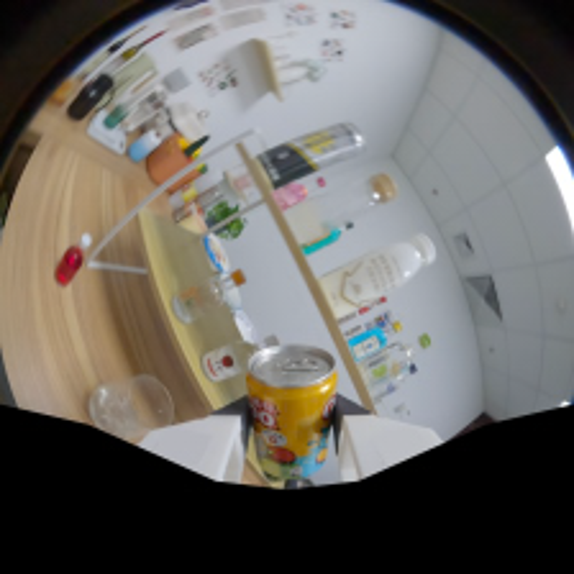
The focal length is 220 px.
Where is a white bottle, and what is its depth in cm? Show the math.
Location: (380, 275)
Endpoints: (371, 255), (389, 290)
Apparent span = √((389 − 371)² + (290 − 255)²) = 39 px
Physical span ≈ 4.2 cm
Distance from the camera = focal length × physical span / apparent span = 220 × 4.2 / 39 = 23.7 cm
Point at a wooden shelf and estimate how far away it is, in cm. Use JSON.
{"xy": [288, 224], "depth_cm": 24.1}
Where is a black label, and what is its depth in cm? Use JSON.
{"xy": [308, 155], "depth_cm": 23.7}
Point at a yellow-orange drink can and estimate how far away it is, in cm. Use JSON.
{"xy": [293, 408], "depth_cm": 9.0}
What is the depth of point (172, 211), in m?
0.701
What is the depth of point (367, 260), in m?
0.231
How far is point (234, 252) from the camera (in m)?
2.123
